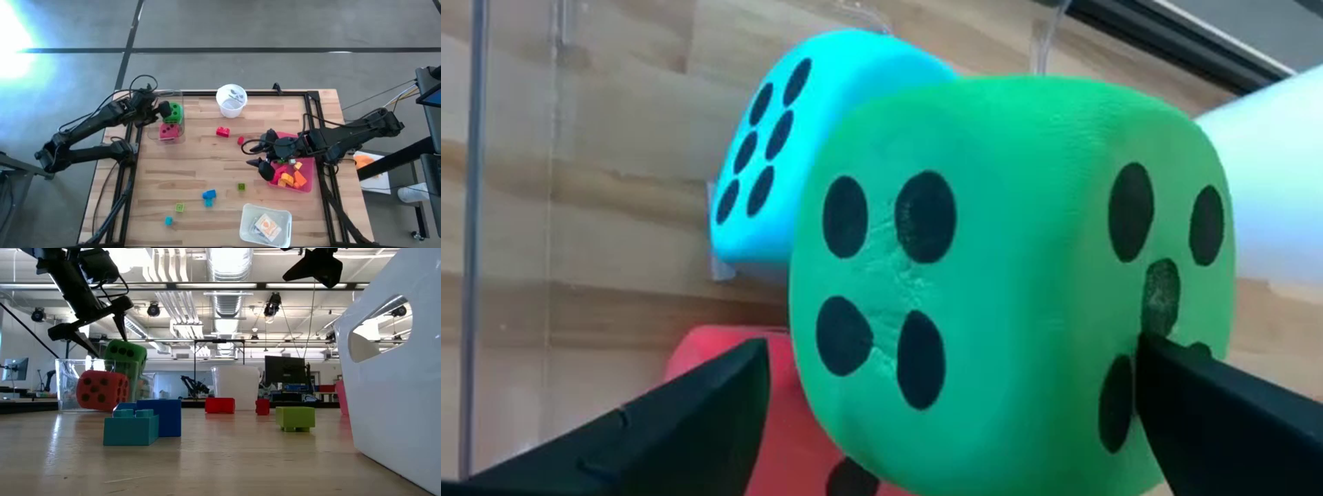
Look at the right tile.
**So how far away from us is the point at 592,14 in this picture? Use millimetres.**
Its depth is about 216 mm.

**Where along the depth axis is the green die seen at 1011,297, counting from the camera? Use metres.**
Depth: 0.089 m.

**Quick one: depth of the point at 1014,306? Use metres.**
About 0.089 m.

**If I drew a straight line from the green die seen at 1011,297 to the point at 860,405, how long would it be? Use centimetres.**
Roughly 4.0 cm in a straight line.

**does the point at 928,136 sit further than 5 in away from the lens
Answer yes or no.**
No.

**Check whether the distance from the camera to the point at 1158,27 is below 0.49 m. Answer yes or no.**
Yes.

